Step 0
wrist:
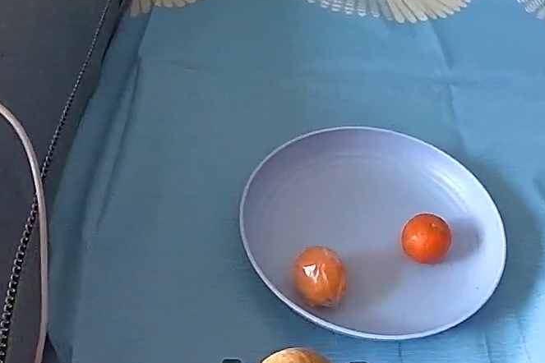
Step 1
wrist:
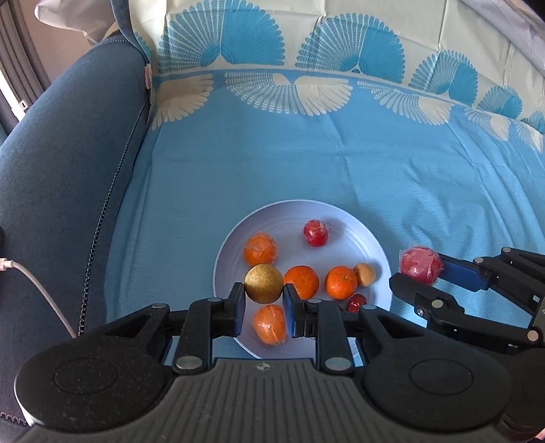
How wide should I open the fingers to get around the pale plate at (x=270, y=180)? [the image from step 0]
It's about 197 millimetres across.
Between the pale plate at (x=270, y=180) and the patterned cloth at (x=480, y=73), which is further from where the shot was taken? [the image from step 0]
The patterned cloth is the more distant one.
